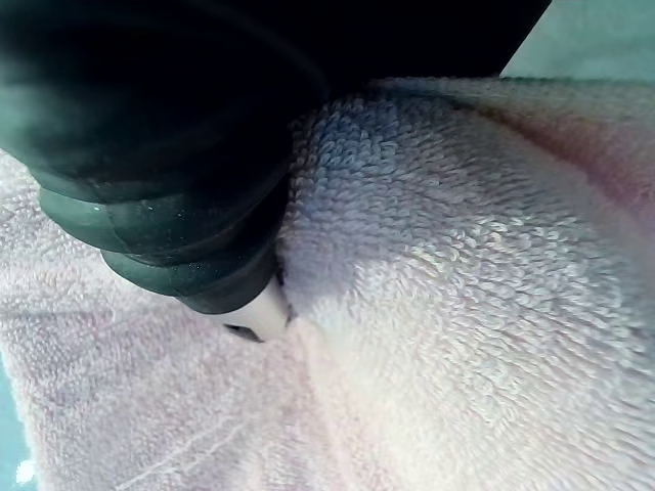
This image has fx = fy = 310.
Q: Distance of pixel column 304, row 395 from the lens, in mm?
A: 97
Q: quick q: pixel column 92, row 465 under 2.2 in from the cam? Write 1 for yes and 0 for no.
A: 0
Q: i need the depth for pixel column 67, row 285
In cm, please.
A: 9
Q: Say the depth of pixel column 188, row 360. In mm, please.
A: 96
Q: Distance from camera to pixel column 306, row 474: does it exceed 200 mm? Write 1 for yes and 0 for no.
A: 0
